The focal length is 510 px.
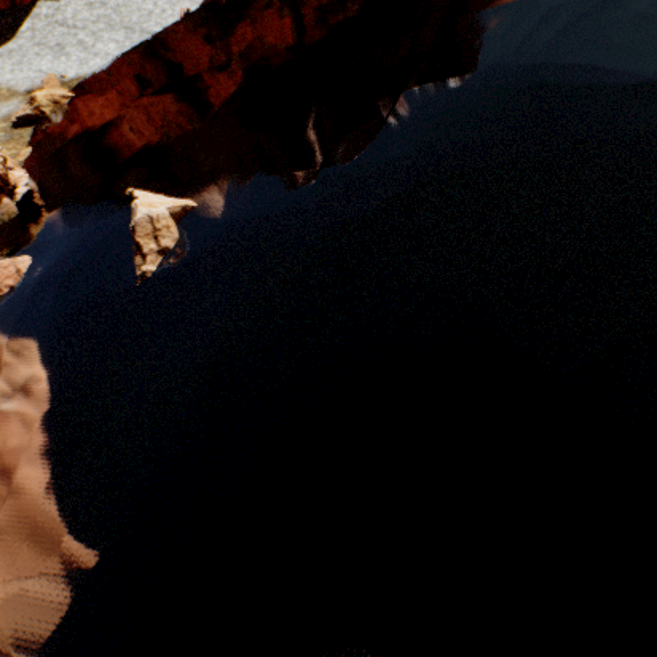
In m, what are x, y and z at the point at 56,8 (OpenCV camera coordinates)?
(-14.33, -16.99, 25.81)

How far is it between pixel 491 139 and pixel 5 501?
11877 millimetres

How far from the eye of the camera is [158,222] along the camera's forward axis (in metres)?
12.5

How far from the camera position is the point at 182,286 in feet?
38.5

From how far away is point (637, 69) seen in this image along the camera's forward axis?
10.0 m

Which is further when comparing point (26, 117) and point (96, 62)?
point (96, 62)

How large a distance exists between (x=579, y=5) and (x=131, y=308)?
13.6 meters

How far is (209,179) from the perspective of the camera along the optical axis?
13.9 metres

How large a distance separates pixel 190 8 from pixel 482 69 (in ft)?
59.0

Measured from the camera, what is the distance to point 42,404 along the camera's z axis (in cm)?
1126

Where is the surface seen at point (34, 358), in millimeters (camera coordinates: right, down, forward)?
(-6731, 564, 12258)

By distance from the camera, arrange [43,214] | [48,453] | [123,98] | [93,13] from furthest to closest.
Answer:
[93,13] > [123,98] > [43,214] > [48,453]

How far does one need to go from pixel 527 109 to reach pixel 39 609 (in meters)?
12.8

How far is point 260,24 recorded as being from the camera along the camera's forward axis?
19223mm

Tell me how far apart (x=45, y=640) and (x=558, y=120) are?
12.7 meters

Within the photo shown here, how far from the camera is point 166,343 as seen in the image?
10.9 m

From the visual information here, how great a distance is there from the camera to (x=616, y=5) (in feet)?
37.8

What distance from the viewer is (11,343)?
12.9 m

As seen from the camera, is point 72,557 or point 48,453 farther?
point 48,453

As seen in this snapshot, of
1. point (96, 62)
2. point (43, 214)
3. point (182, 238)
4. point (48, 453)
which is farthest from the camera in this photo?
point (96, 62)

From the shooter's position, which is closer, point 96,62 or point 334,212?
point 334,212

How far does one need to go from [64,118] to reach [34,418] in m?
15.1

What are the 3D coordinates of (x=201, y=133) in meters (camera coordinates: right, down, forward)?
(-3.98, -6.25, 15.67)
